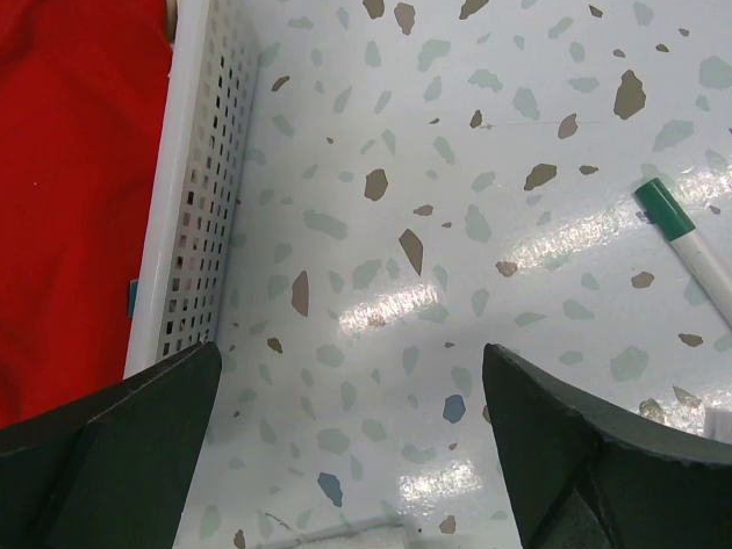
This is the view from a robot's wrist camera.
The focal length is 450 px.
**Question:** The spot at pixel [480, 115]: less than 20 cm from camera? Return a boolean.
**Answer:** false

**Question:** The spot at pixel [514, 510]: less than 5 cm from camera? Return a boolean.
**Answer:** false

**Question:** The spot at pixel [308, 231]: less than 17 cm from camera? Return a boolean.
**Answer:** false

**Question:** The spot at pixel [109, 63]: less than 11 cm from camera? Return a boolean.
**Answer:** false

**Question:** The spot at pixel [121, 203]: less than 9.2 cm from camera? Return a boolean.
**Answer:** false

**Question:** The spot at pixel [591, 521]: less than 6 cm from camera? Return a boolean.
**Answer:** false

